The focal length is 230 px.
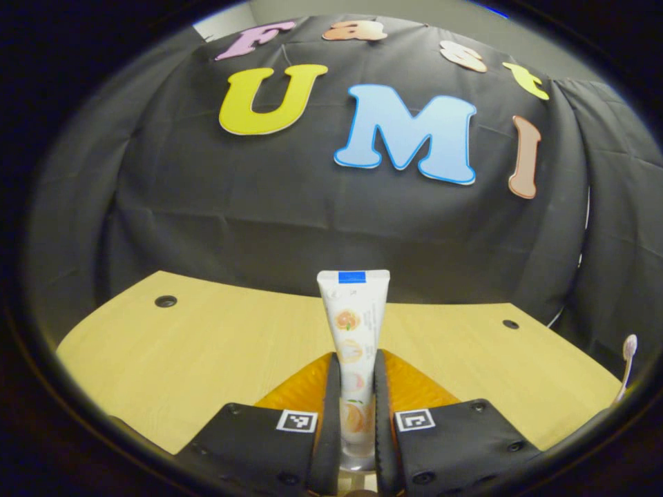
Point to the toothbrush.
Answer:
(629, 348)

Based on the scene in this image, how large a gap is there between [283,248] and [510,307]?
2.534ft

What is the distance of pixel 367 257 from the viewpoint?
1.871 ft

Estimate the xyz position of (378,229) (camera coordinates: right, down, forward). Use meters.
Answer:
(0.121, -0.056, 0.557)

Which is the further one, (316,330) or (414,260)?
(414,260)

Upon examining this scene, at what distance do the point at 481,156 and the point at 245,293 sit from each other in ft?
2.488

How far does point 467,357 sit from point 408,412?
0.387 meters

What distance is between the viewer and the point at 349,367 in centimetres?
10.2

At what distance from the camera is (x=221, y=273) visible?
611mm

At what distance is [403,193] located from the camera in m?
0.534

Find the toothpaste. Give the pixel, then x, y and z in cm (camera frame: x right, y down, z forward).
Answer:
(354, 331), at (1.1, 4.7, 10.3)

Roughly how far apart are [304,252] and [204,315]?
0.310 metres

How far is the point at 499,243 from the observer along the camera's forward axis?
19.95 inches

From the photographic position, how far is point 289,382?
0.297ft

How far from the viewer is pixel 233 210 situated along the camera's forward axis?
0.577 metres

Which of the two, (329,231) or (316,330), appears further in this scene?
(329,231)

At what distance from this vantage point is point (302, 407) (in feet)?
0.232

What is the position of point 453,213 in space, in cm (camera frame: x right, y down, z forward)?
(32.6, -11.1, 52.8)

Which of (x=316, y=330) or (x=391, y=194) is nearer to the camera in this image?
(x=316, y=330)
